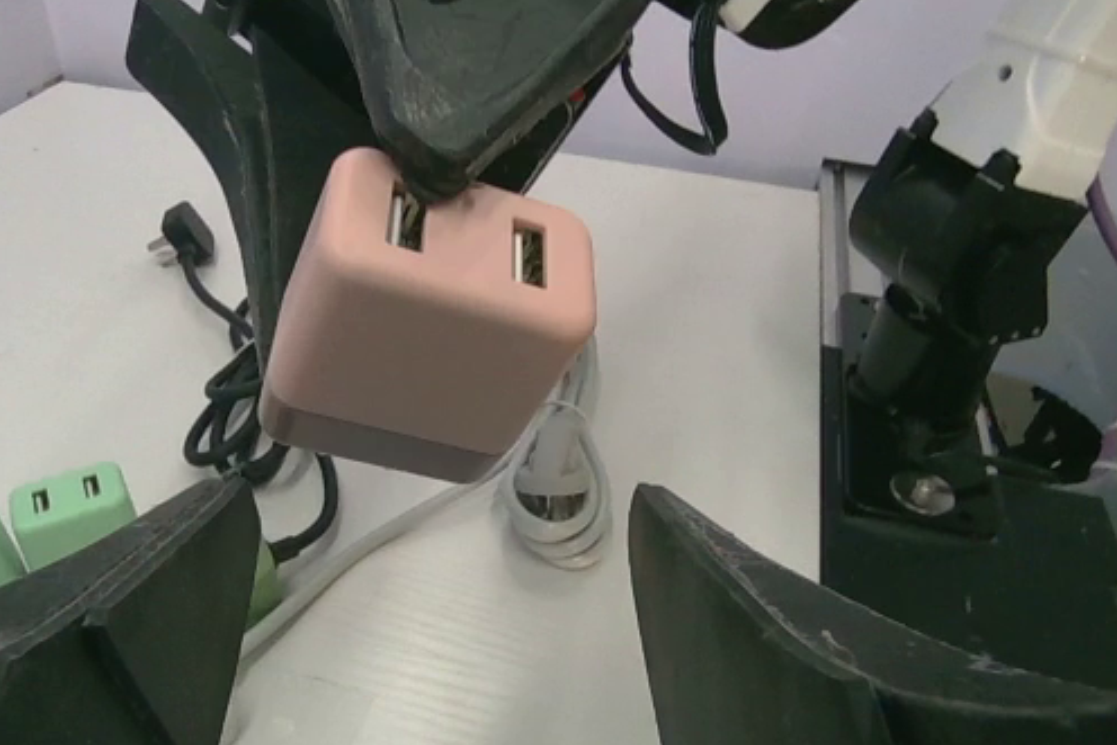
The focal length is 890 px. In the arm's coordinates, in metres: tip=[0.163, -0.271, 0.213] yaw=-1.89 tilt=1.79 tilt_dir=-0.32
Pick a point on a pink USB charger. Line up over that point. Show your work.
Pink USB charger: pixel (431, 311)
Where the gripper would land: (439, 493)
Error right in the image ~ -0.001 m
Error up in the image ~ -0.011 m, ignoring height (the point only appears above the landing spot because of the viewpoint)
Image right, in the arm's axes = (cos(yaw), sin(yaw)) = (cos(-1.89), sin(-1.89)) = (-0.314, -0.949)
Image up, in the arm's axes = (-sin(yaw), cos(yaw)) = (0.949, -0.314)
Move = error right * image right + error up * image up = -0.001 * (-0.314, -0.949) + (-0.011) * (0.949, -0.314) = (-0.010, 0.004) m
Goal = tip + move = (0.163, -0.271) + (-0.010, 0.004) = (0.153, -0.267) m
Length of the move = sqrt((-0.010)**2 + 0.004**2) = 0.011 m
Already lined up (within 0.02 m)? 0.011 < 0.02, so yes
